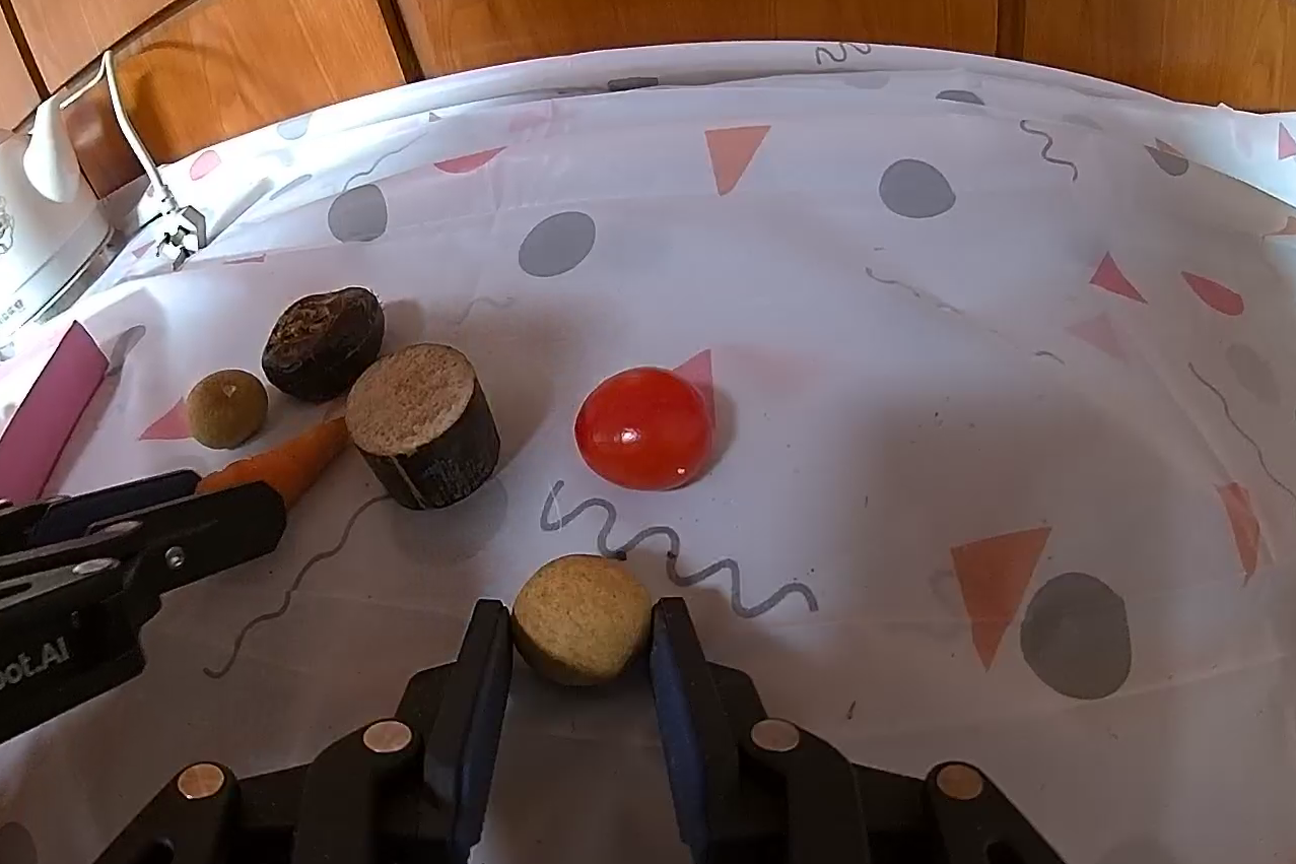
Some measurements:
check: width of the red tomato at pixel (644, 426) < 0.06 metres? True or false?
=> true
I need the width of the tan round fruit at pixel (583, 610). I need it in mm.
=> 25 millimetres
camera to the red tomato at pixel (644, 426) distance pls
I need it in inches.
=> 5.4 inches
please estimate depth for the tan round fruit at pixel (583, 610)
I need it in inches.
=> 4.3 inches
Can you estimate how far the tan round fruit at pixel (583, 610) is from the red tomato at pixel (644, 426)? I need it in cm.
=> 4.5 centimetres
